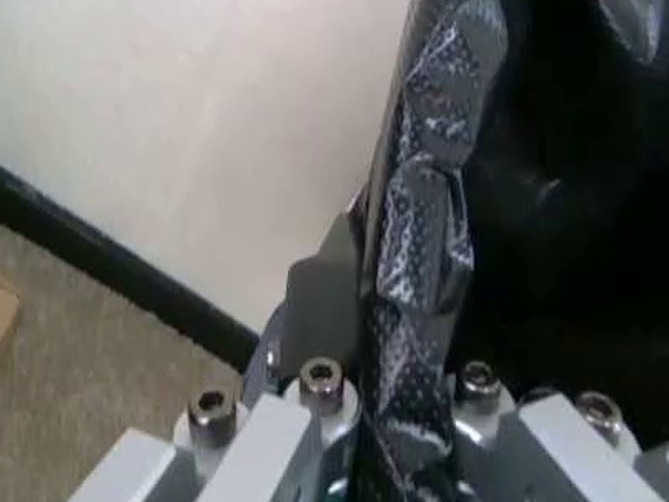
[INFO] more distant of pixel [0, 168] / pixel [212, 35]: pixel [0, 168]
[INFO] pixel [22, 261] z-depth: 47.9 centimeters
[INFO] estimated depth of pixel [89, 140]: 43.6 centimeters
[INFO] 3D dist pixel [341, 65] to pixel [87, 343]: 30.2 centimeters
